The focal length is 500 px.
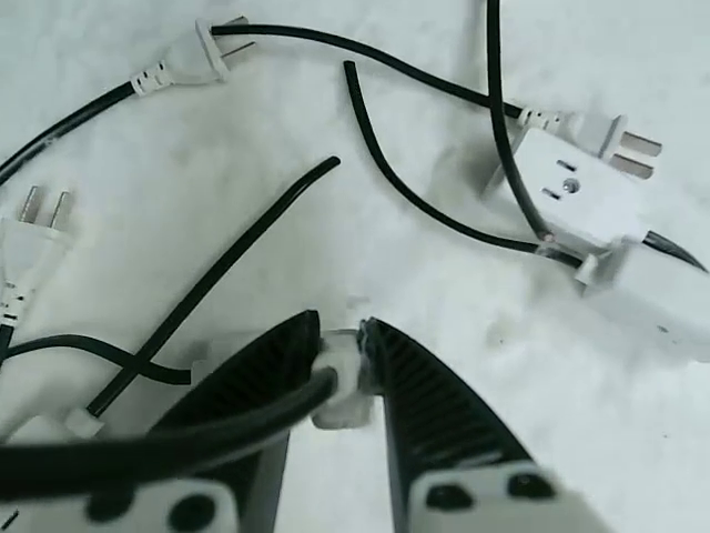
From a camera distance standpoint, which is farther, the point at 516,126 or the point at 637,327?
the point at 516,126

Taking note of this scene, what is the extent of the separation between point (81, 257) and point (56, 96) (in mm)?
69

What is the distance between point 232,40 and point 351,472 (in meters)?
0.17

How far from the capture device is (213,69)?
19.4cm

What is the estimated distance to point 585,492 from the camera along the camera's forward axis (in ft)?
0.57

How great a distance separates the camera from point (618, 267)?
0.535ft

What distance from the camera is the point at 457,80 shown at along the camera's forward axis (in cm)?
20.3

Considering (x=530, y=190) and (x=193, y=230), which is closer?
(x=530, y=190)

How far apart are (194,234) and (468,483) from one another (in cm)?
14.7

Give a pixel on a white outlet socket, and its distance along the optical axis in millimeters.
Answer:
(577, 200), 172 millimeters

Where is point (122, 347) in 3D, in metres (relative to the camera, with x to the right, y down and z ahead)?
(-0.089, 0.029, 0.185)

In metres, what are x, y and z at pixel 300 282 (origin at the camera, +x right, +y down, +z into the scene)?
(-0.025, 0.006, 0.188)

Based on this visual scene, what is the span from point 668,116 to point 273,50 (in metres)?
0.16

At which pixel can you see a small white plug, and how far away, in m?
(338, 383), 0.120 m

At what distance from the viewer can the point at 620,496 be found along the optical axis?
17.2 cm

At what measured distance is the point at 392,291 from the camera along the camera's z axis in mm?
187

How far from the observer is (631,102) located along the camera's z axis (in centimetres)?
20.0

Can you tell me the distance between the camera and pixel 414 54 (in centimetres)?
20.5

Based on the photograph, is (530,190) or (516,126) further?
(516,126)
